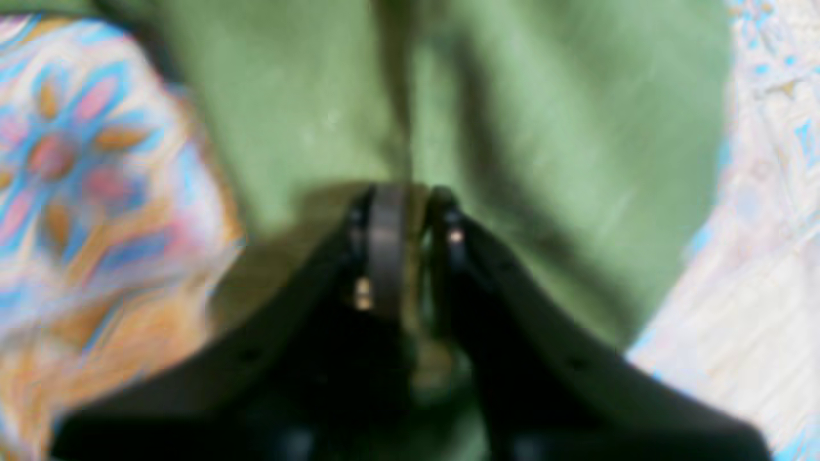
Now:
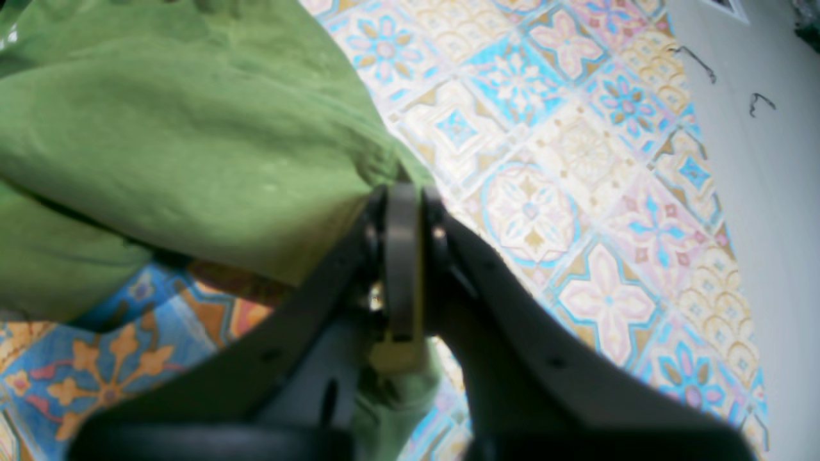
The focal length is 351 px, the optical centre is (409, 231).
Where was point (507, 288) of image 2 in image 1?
on the gripper
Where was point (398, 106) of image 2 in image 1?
[757, 90]
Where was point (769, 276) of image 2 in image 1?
out of view
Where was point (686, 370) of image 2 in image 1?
out of view
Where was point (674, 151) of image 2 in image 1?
out of view
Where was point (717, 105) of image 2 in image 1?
out of view
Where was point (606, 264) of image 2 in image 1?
out of view
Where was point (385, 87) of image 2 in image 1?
[747, 58]
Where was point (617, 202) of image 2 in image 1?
out of view
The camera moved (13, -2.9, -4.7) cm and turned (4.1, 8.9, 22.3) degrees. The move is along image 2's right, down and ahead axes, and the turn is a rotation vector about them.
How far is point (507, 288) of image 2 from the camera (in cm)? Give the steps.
Match in image 1: it moves with the camera, so can't triangulate
Estimated depth ~ 7.4 cm
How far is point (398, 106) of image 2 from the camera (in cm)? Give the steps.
Match in image 1: (757, 90)
Lens distortion: small
Without the rotation = (757, 90) rotated by (-4.1, -8.9, -22.3) degrees = (594, 38)
Disparity in x = 594 - 398 = 196 px
Pixels from centre = 594 - 409 = 185 px
Depth = (focal length * move right - pixels from centre * move ahead) / disparity = (351 * 13 - 185 * (-4.7)) / 196 = (4563 - (-869.5)) / 196 = 5432.5 / 196 = 27.7 cm
